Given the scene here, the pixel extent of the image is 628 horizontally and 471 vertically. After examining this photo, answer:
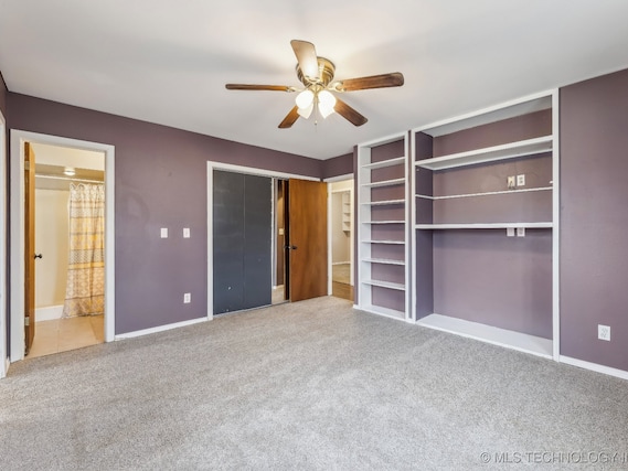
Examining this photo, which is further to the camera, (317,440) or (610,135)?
(610,135)

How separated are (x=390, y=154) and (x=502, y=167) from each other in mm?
1420

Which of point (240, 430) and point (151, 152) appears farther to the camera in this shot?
point (151, 152)

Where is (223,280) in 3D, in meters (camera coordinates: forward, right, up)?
(4.20, -1.23, -0.62)

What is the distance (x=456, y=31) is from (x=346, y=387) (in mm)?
2522

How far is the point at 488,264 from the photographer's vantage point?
3.38 metres

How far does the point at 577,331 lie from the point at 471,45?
2437mm

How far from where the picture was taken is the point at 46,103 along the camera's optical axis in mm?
2950

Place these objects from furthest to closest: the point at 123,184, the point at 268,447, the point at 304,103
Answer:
1. the point at 123,184
2. the point at 304,103
3. the point at 268,447

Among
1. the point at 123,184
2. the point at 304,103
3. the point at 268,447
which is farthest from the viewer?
the point at 123,184

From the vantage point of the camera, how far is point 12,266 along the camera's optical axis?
2.78 m

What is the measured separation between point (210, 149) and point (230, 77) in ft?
5.39

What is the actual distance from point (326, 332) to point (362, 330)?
0.43 meters

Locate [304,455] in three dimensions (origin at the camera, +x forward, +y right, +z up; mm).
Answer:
(1578, -48, -1147)

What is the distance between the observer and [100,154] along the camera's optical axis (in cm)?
415

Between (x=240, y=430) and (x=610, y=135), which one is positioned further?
(x=610, y=135)

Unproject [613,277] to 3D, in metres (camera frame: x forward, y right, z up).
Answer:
(2.28, 2.36, -0.33)

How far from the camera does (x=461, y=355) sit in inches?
108

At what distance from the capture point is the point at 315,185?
5.08m

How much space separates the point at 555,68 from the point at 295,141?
2892mm

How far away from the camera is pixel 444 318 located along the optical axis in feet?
12.3

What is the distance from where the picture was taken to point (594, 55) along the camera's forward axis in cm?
207

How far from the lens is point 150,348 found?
3.07m
